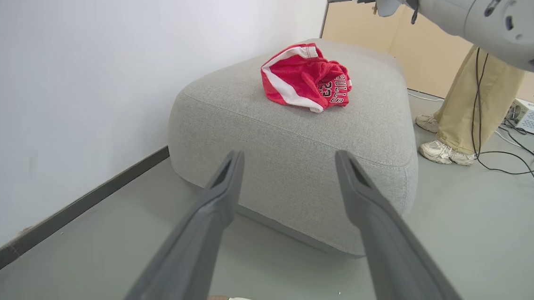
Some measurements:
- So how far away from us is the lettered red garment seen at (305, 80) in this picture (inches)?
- It's roughly 18.1 inches from the lens.
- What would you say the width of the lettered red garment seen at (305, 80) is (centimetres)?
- roughly 17.6 centimetres
